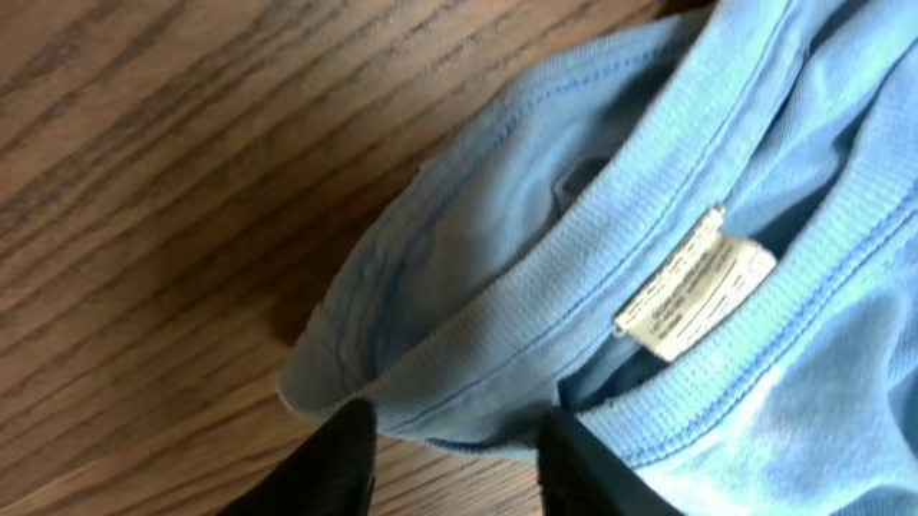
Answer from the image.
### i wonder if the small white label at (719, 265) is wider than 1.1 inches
no

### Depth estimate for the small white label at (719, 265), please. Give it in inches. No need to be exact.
about 4 inches

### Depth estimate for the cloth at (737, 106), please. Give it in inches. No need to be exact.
about 4 inches

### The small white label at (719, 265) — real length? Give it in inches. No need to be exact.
about 1 inch

